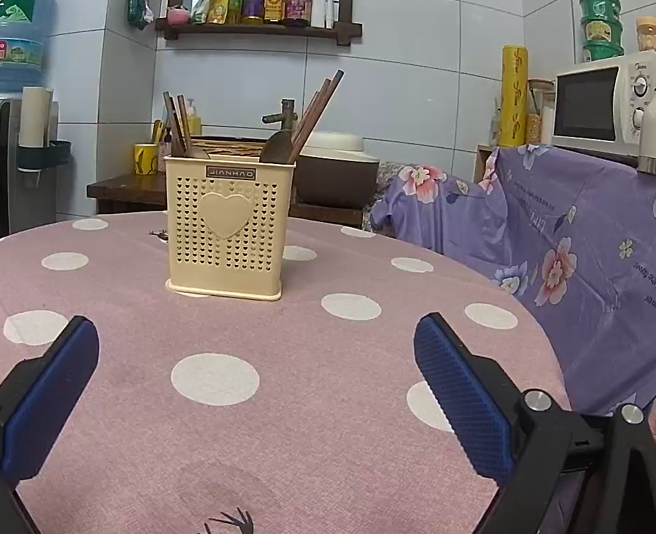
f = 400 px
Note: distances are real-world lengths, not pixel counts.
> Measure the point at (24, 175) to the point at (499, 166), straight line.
144.1cm
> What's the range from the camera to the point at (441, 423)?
27.2cm
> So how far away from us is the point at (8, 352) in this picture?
24.8cm
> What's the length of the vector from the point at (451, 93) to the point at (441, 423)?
135.8cm
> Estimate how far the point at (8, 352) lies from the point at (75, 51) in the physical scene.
107.8cm
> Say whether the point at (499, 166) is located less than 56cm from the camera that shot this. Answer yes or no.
No
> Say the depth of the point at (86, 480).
17.0cm
